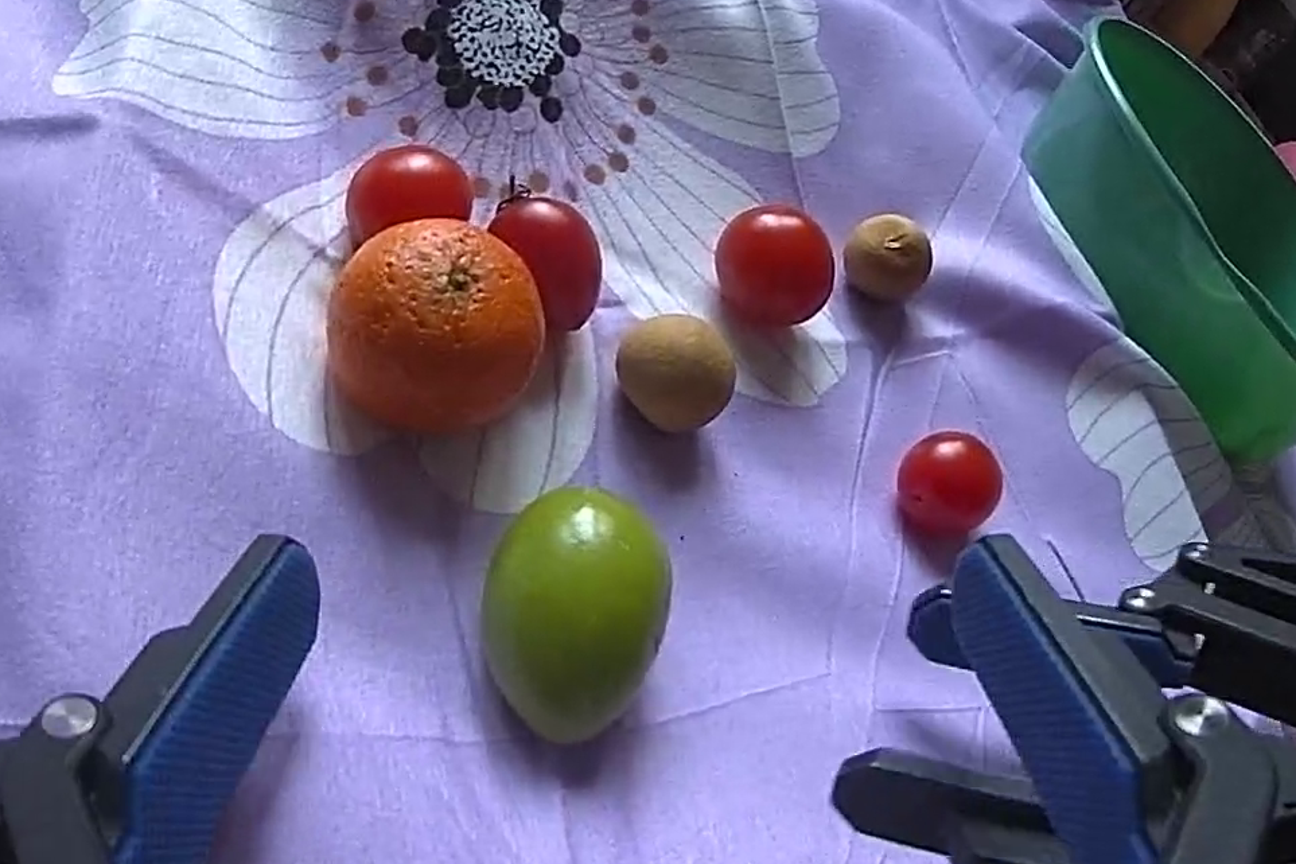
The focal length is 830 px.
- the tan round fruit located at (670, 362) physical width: 2.6 cm
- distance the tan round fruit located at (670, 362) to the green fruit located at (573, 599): 6.4 cm
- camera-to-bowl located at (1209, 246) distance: 21.3 cm
